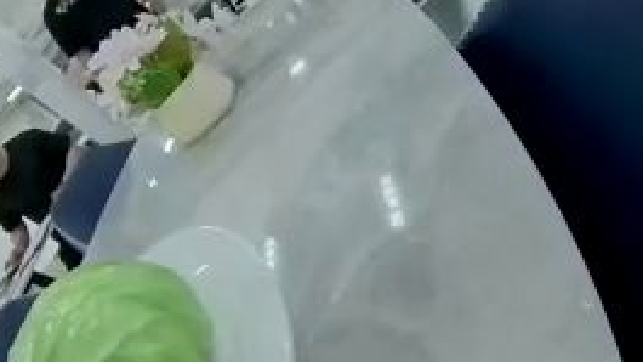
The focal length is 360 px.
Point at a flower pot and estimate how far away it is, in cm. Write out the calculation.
Location: (202, 98)
Edges: (168, 131), (225, 74)
Size in pixels = sqrt((225 - 168)^2 + (131 - 74)^2) = 81 px
Actual size: about 11.9 cm
Depth = focal length * actual size / size in pixels = 360 * 11.9 / 81 = 52.9 cm
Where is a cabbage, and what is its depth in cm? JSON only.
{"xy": [115, 331], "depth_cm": 11.2}
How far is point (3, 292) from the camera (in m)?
1.19
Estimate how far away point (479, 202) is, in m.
0.18
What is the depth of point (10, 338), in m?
0.58
